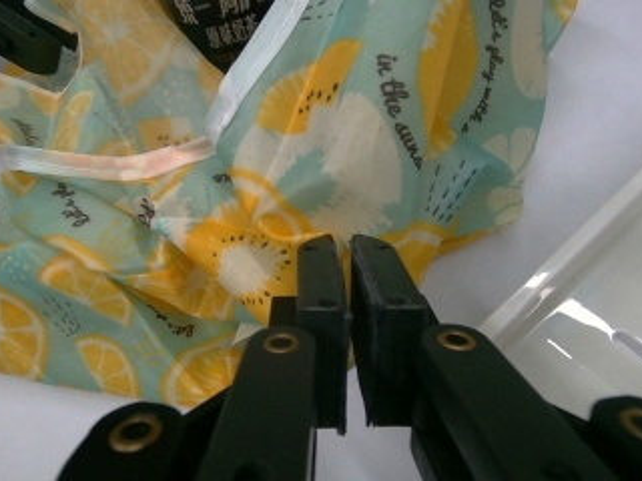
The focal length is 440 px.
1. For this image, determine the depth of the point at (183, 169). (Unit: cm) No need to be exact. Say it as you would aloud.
Thirteen centimetres
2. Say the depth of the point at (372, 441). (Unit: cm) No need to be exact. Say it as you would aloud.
Fifteen centimetres
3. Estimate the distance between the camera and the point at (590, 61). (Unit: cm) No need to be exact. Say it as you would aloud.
Nineteen centimetres
